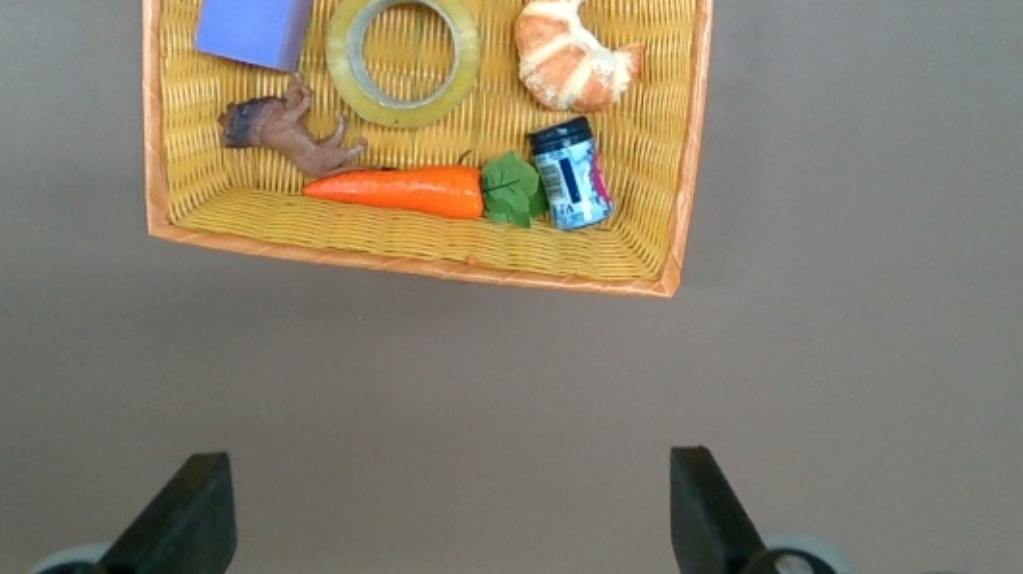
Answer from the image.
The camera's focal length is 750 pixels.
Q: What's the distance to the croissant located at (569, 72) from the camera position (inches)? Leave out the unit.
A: 21.3
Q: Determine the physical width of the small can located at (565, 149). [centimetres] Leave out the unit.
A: 4.3
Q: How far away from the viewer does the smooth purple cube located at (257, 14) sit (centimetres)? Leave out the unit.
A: 51.7
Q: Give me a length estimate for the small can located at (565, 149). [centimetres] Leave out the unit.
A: 7.6
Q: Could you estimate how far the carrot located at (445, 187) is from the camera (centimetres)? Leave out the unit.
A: 56.4
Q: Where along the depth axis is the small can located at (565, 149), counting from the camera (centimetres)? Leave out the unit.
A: 55.2
